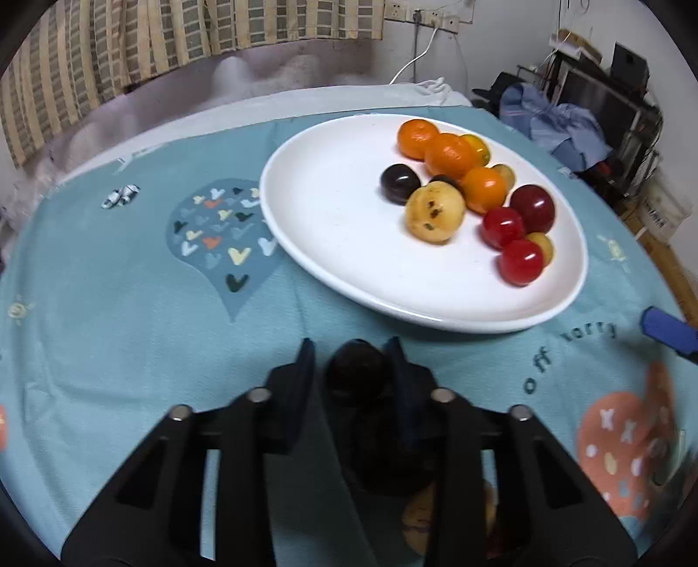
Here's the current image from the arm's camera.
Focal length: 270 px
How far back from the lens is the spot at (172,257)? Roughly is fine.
Approximately 0.16 meters
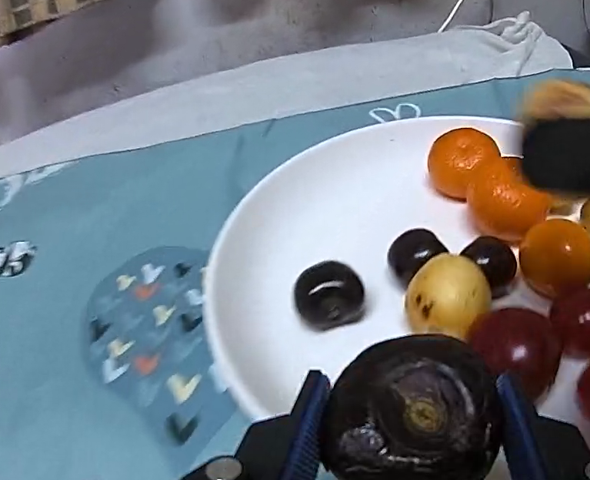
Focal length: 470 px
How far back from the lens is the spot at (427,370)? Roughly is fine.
Approximately 0.10 meters
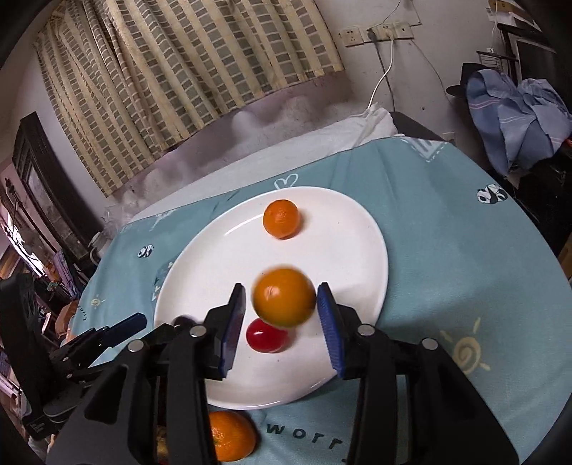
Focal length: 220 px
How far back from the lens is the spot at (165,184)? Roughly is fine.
Approximately 1.08 meters
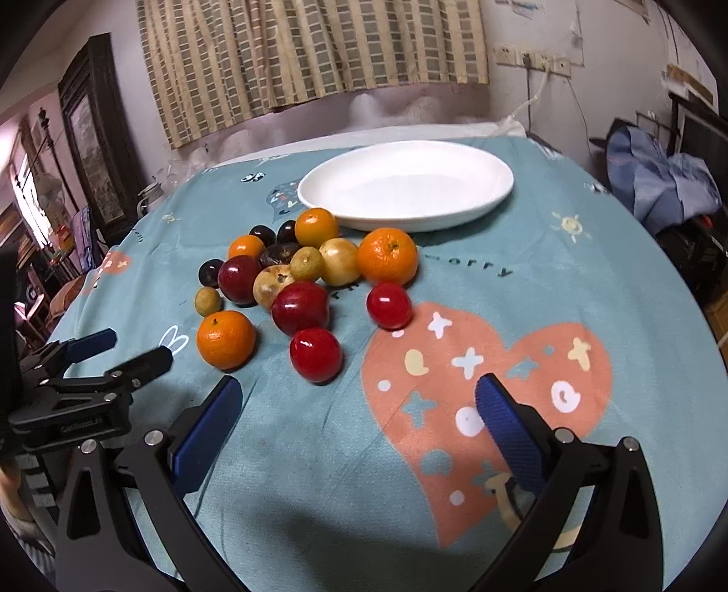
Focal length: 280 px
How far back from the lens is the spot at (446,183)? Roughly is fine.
Approximately 0.32 meters
